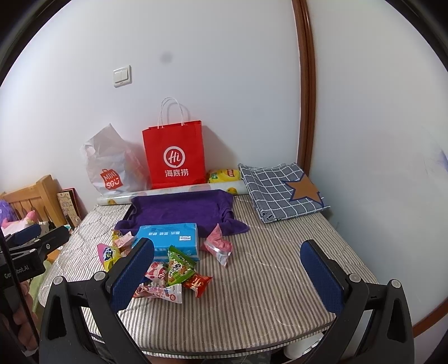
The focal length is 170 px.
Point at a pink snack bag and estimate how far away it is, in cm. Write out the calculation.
Location: (221, 248)
Opposite edges: (208, 235), (231, 252)
Size in pixels = √((231 - 208)² + (252 - 235)²) = 29 px
Real size ≈ 6.4 cm
Depth = focal length × real size / size in pixels = 170 × 6.4 / 29 = 37.5 cm
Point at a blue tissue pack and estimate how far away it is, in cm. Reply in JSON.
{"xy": [181, 235], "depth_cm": 37.4}
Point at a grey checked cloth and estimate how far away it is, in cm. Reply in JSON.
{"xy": [269, 193], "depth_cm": 59.4}
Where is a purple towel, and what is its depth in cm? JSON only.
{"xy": [207, 209], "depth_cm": 56.8}
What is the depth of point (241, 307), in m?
0.271
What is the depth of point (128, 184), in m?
0.609
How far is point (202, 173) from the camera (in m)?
0.660
